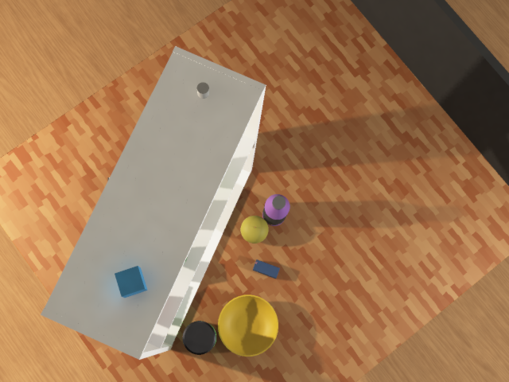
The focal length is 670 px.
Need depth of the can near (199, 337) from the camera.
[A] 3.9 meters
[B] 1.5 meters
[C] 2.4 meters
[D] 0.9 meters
B
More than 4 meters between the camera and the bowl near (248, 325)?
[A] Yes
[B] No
B
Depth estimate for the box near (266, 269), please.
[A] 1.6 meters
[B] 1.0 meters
A
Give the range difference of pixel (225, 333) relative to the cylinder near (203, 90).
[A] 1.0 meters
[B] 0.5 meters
B
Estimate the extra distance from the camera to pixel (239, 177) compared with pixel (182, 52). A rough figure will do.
0.6 meters
